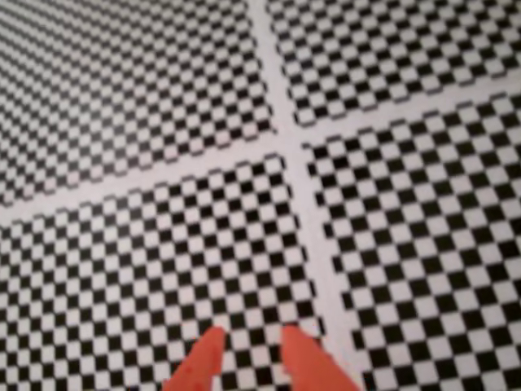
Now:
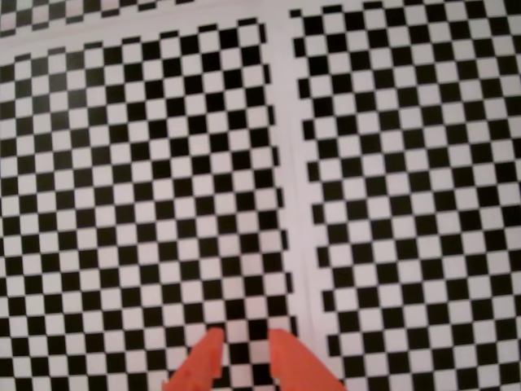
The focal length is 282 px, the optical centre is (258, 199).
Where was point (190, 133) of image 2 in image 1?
[235, 245]
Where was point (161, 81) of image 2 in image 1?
[211, 207]
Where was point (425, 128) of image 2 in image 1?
[428, 221]
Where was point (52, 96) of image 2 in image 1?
[132, 227]
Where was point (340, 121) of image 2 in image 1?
[354, 223]
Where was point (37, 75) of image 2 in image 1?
[120, 212]
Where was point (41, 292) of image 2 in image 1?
out of view
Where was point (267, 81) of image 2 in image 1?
[291, 197]
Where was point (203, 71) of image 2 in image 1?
[241, 196]
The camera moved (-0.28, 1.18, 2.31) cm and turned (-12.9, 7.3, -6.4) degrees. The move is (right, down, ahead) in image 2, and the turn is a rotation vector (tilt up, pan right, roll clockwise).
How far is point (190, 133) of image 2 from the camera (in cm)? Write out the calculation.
In image 1: (235, 245)
Lens distortion: small
Corrected for the turn = (235, 245) rotated by (12.9, -7.3, 6.4) degrees = (197, 176)
Disparity in y = 176 − 133 = 43 px
Pixels from centre = 176 − 199 = -23 px
Depth = (focal length × move down − pixels from centre × move ahead) ÷ disparity = (282 × 1.18 − (-23) × 2.31) ÷ 43 = (332.76 − (-53.13)) ÷ 43 = 385.89 ÷ 43 = 9.0 cm
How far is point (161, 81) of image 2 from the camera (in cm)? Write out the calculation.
In image 1: (211, 207)
Lens distortion: small
Corrected for the turn = (211, 207) rotated by (12.9, -7.3, 6.4) degrees = (175, 134)
Disparity in y = 134 − 81 = 53 px
Pixels from centre = 134 − 199 = -65 px
Depth = (focal length × move down − pixels from centre × move ahead) ÷ disparity = (282 × 1.18 − (-65) × 2.31) ÷ 53 = (332.76 − (-150.15)) ÷ 53 = 482.91 ÷ 53 = 9.1 cm
